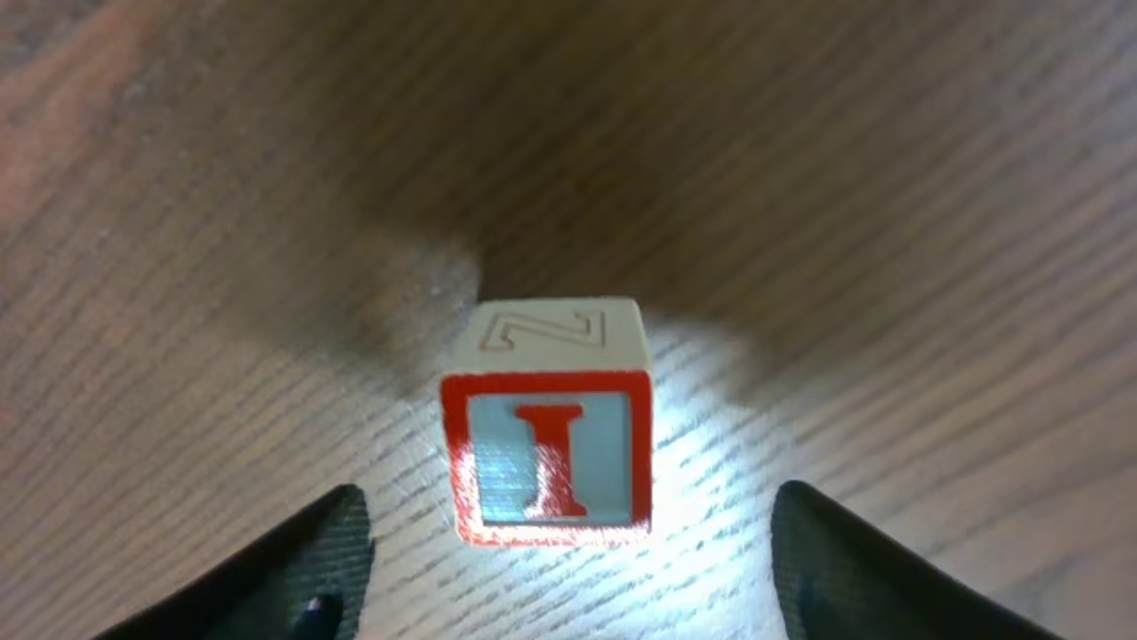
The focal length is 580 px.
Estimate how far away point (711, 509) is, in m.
0.119
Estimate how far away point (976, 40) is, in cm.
8.8
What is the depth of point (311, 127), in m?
0.097
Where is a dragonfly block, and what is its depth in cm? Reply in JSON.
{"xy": [546, 381], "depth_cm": 7.7}
